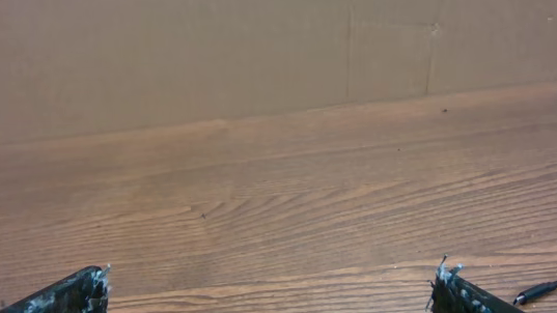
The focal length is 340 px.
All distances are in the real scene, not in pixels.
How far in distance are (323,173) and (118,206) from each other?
0.848 ft

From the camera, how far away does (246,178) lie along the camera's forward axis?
44.0 cm

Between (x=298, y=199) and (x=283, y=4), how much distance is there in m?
0.32

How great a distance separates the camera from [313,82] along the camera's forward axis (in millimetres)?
599

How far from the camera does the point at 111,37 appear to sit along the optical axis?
0.54 meters

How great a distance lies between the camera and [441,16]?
56.3 cm

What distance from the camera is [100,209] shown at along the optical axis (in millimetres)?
411

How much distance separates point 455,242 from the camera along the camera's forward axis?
31.2cm

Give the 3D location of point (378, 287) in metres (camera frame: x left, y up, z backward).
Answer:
(-0.083, -0.110, -0.277)

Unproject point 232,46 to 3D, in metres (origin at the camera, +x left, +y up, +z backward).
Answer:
(0.075, 0.182, -0.561)

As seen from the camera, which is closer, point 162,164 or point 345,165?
point 345,165

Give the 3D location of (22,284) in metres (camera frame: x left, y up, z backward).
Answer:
(0.248, -0.124, -0.316)

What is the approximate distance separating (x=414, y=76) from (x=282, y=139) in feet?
0.90

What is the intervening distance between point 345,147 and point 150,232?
0.28 metres

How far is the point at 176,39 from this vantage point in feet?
1.80

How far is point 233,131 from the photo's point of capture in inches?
22.29

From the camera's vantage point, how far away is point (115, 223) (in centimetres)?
38.5

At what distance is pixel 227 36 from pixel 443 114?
372mm

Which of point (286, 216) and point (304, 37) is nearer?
point (286, 216)

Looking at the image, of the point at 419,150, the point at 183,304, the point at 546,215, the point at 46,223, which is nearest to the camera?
the point at 183,304

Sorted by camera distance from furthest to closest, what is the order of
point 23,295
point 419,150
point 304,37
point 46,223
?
point 304,37, point 419,150, point 46,223, point 23,295

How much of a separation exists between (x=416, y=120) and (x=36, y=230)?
543mm
